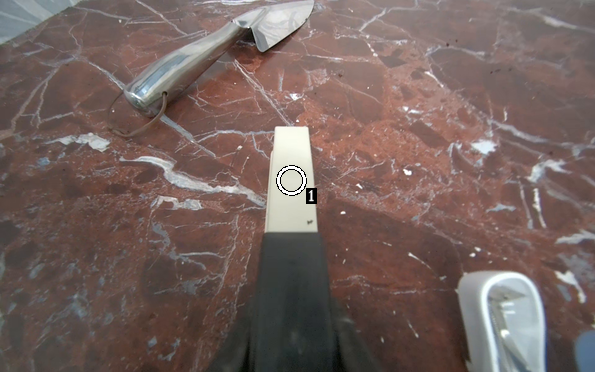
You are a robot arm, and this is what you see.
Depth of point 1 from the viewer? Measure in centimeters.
11.1 cm
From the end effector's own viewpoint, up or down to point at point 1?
up
